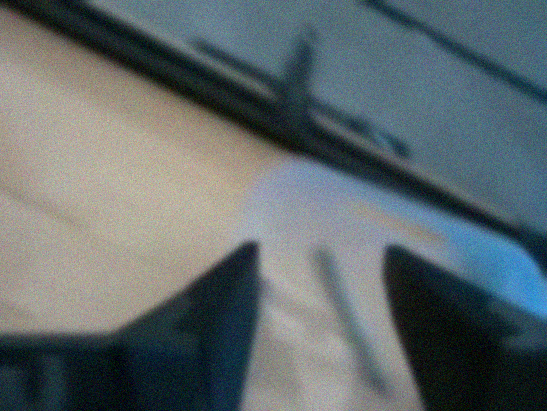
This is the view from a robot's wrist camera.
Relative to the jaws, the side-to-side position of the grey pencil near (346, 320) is 29 millimeters right.
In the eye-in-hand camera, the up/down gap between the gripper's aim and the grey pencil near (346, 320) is 91 millimeters down.
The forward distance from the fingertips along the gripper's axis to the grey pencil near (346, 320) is 92 millimeters.
